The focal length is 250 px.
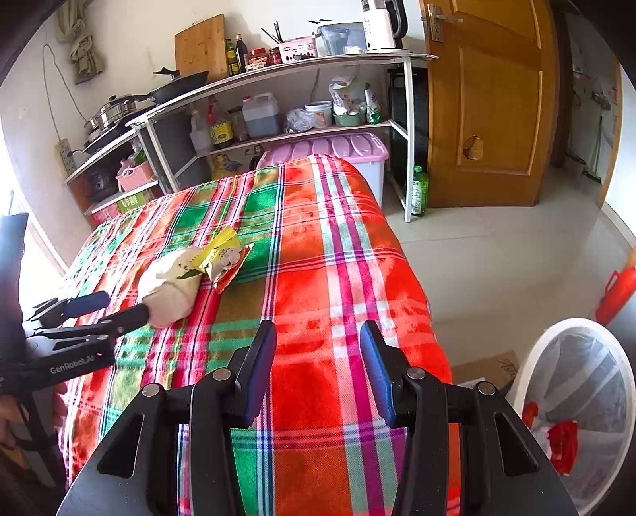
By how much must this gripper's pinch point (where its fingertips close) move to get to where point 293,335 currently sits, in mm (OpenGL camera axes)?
(-17, -12, -35)

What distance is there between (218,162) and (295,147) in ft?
1.477

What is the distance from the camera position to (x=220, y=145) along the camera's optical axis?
1.060 m

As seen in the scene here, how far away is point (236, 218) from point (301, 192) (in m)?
0.090

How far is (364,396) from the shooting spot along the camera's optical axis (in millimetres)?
128

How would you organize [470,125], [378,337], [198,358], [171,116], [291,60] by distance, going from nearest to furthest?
[378,337] → [198,358] → [291,60] → [470,125] → [171,116]

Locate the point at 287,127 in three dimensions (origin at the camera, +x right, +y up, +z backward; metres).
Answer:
(-0.141, 0.667, -1.030)

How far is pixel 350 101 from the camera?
90.5cm

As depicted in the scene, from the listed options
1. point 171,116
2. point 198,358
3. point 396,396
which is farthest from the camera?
point 171,116

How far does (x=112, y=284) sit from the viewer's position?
0.802ft

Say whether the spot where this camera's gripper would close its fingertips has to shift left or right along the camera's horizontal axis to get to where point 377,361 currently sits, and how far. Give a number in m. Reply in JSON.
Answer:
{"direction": "right", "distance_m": 0.022}

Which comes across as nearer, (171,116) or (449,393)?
(449,393)

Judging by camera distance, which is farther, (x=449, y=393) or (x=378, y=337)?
(x=378, y=337)

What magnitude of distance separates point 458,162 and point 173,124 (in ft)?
4.443

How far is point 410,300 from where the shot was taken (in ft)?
0.575

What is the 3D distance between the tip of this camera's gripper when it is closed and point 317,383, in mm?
37

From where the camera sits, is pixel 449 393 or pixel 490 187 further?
pixel 490 187

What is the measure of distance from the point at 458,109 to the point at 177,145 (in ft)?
4.182

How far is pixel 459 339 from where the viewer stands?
64.6 centimetres

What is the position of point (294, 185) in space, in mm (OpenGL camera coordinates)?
(-31, 111, -323)

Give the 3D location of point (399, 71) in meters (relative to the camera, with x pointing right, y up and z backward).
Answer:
(0.403, 0.954, -0.858)

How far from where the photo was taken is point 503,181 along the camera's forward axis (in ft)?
3.068

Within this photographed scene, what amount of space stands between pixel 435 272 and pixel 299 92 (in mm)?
1062

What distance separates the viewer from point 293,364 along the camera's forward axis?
150mm

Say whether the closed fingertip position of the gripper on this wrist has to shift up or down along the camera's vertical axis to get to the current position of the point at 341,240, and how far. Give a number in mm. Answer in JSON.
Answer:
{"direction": "up", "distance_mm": 61}

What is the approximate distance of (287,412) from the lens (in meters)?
0.128

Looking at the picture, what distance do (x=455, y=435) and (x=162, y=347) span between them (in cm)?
22.7
